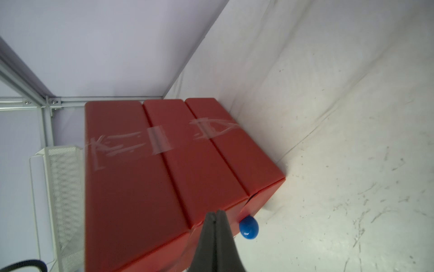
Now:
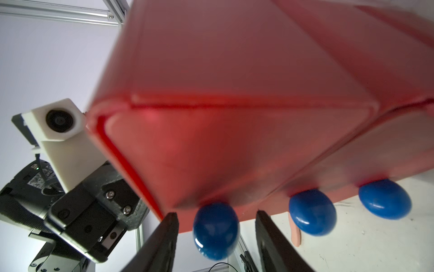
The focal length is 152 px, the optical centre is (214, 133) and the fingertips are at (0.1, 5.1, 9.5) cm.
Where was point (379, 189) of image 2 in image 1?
[244, 223]
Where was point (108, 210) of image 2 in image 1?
out of view
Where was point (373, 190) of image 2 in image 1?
[242, 224]
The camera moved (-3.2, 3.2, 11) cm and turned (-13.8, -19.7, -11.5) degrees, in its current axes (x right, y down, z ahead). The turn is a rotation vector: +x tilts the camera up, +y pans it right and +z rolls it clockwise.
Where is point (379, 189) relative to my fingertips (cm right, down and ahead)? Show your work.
Match in image 1: (244, 223)
Lens distortion: small
Corrected for the turn = (244, 223) rotated by (13.8, 19.7, 11.5) degrees = (281, 195)
Shift in x = 281 - 379 = -98 px
Pixels from centre = 281 - 214 = 67 px
Depth = (focal length * move right - pixels from centre * move ahead) / shift = (152 * (-3.2) - 67 * 11) / (-98) = (-486.4 - 737) / (-98) = -1223.4 / (-98) = 12.5 cm
Right of the camera ≈ 13.6 cm
Down from the camera ≈ 4.3 cm
Offset = (right, down, depth) - fingertips = (13.6, 4.3, 12.5) - (0.1, 5.1, 9.5) = (13.5, -0.8, 3.0) cm
Between the fingers? no
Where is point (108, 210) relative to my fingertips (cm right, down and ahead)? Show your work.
Match in image 1: out of view, so can't triangulate
Estimated depth ≈ 15.9 cm
Right of the camera ≈ -11.0 cm
Down from the camera ≈ 7.5 cm
Offset = (right, down, depth) - fingertips = (-11.0, 7.5, 15.9) - (0.1, 5.1, 9.5) = (-11.1, 2.4, 6.4) cm
Between the fingers? no
